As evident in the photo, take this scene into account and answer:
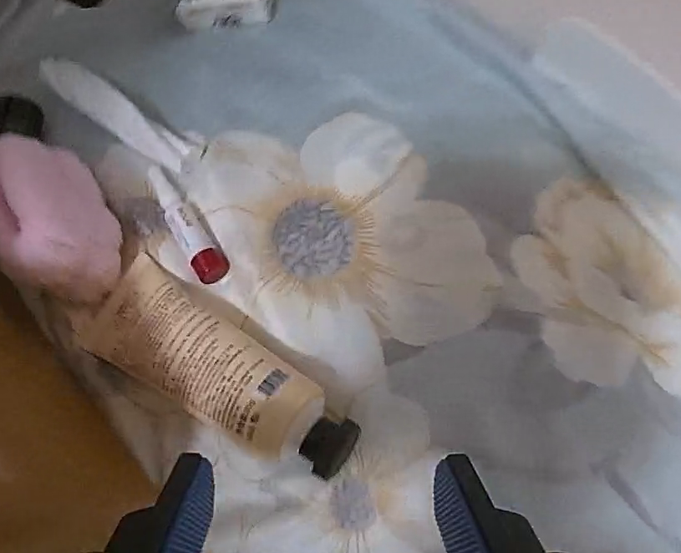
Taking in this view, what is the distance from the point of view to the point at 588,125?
7.98 inches

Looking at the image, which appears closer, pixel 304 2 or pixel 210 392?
pixel 210 392

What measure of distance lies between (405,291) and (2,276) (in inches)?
6.70

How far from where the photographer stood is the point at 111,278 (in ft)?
0.600

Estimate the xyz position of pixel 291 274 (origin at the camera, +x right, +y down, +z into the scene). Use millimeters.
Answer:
(-18, -1, 189)

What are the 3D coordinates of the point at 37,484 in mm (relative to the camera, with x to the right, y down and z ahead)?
(-77, 51, 105)

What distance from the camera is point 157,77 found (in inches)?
9.21

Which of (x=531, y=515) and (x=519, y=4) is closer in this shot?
(x=531, y=515)

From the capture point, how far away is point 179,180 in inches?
8.22

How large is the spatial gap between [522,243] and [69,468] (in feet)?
0.571

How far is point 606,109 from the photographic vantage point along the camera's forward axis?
0.202 meters

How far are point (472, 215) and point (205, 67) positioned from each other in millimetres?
147

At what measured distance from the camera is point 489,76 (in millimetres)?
218

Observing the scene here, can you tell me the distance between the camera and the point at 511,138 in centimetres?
20.5

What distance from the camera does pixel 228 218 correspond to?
200 millimetres

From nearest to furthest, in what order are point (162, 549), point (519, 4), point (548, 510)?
point (162, 549) < point (548, 510) < point (519, 4)

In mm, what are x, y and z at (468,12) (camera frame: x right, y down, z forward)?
(66, -136, 232)

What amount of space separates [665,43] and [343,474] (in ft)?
0.676

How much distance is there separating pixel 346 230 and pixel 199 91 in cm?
10.5

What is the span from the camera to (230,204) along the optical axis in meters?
0.202

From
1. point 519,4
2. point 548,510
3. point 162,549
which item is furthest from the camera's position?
point 519,4

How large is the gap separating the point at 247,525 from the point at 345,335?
74 millimetres

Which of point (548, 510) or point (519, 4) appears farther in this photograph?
point (519, 4)
